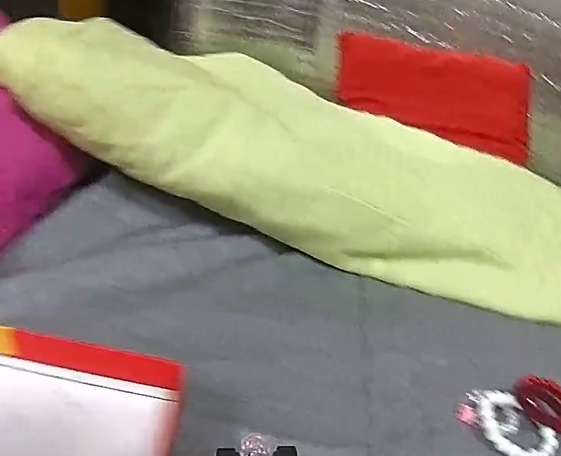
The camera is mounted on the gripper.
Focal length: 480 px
distance from camera to the spot at pixel [9, 297]? I need it in metres. I'd say 0.318 metres.
distance from camera to the spot at pixel [271, 238]? I need it in metres. I'd say 0.473 metres.
distance from camera to the spot at pixel [390, 96]? I need it in metres. I'd say 0.915 metres.
